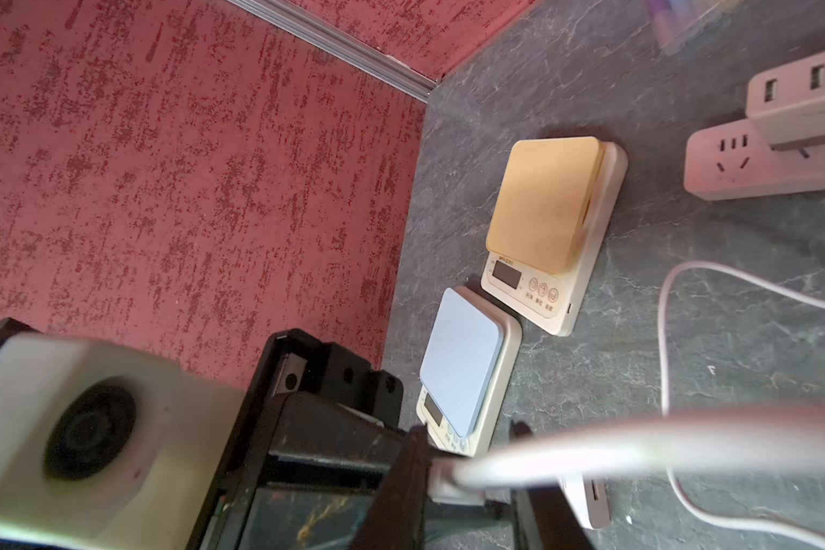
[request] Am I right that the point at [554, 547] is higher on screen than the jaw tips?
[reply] no
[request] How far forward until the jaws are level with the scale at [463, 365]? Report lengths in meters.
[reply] 0.252
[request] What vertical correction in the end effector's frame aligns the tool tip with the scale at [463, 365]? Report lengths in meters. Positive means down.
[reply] 0.219
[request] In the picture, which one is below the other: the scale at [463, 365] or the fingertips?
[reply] the fingertips
